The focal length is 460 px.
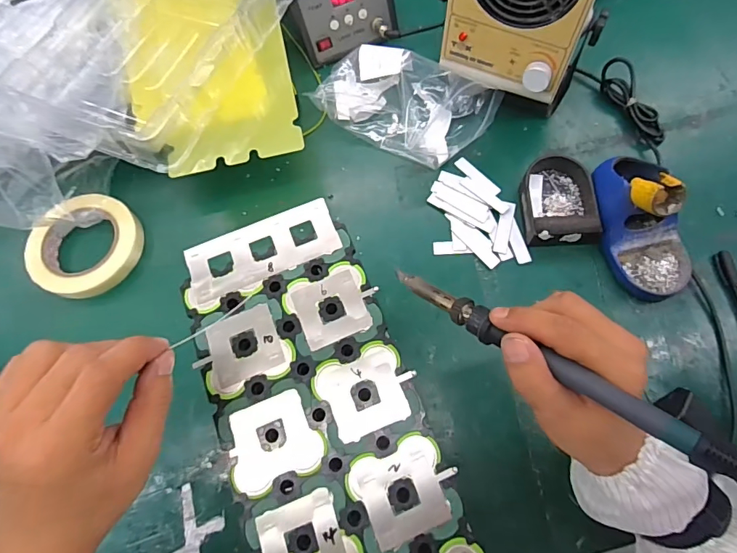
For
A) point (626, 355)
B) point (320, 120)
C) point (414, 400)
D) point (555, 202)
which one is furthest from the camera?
point (320, 120)

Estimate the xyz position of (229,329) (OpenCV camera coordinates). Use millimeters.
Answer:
(-103, 39, 358)

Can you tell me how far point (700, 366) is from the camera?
17.33 inches

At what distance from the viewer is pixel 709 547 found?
303 mm

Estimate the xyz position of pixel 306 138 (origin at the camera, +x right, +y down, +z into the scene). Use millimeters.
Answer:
(-75, -172, 572)

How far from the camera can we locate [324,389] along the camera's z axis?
0.336 meters

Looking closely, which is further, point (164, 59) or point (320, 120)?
point (320, 120)

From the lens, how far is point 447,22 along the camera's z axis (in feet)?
1.576

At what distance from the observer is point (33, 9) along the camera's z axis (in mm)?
546

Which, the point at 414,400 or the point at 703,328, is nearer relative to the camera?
the point at 414,400

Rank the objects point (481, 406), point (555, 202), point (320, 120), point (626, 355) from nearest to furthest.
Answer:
point (626, 355)
point (481, 406)
point (555, 202)
point (320, 120)

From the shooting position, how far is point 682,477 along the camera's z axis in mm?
282

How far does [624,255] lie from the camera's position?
1.579 feet

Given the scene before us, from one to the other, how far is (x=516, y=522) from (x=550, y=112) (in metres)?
0.450

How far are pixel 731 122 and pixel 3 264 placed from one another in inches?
33.95

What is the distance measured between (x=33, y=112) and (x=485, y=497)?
1.878 feet

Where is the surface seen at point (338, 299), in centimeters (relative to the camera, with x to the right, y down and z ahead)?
(-2.2, 1.7, 35.8)

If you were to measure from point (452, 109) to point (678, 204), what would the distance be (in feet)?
0.885

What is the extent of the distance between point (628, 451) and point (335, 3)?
1.843 ft

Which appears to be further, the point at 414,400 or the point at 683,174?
the point at 683,174

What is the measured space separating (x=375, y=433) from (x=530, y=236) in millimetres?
284

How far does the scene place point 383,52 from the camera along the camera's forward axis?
1.763 ft

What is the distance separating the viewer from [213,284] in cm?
37.2
